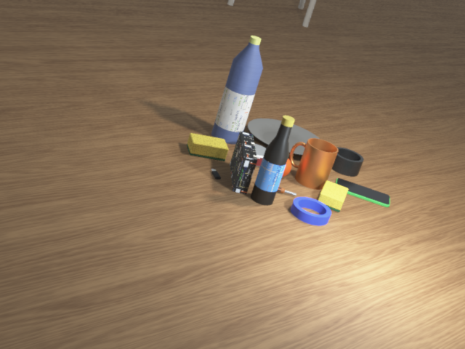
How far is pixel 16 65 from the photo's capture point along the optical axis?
95.41 inches

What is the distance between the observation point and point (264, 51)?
3349 millimetres

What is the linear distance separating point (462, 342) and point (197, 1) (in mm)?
2467

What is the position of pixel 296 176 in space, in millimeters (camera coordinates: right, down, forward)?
(176, 5, 2248)

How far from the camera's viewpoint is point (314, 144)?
2.255m

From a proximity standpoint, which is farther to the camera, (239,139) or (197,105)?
(197,105)

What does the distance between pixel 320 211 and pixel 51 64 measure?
1000 mm

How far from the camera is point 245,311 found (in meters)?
1.595

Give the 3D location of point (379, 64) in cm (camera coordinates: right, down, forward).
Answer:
(67.2, -50.2, 369.8)

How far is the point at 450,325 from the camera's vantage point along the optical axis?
177.0 cm

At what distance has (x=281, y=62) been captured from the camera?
3262 mm

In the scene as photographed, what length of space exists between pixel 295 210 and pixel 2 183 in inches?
28.13

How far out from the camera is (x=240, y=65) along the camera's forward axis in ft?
7.384

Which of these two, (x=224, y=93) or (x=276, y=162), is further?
(x=224, y=93)

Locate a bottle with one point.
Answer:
(272, 165)

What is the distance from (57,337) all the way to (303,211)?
0.828 metres

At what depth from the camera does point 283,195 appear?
2.133 meters
